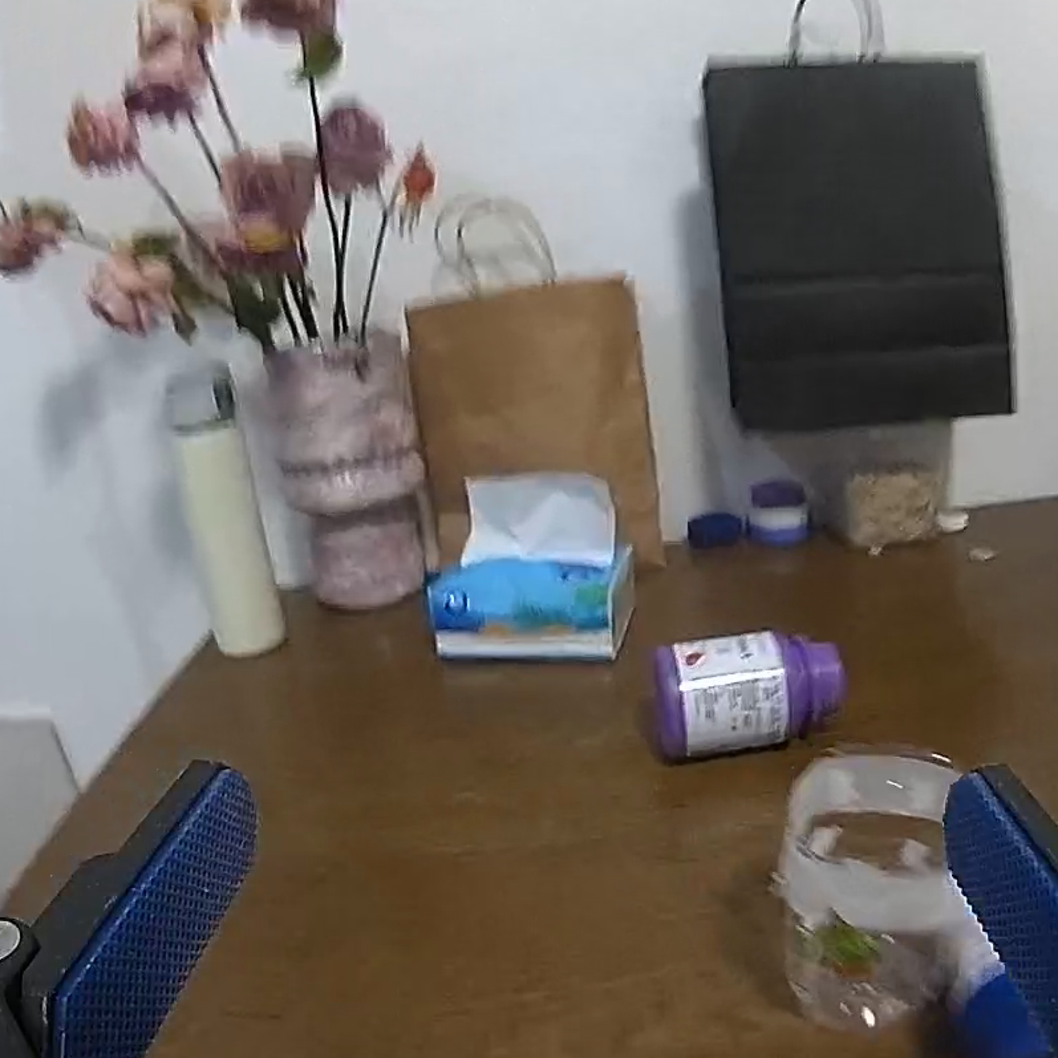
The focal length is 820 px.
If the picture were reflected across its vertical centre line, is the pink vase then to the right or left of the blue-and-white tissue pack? right
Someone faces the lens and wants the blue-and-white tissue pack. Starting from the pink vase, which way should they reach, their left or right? left
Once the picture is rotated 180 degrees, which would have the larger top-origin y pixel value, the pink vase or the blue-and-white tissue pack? the pink vase
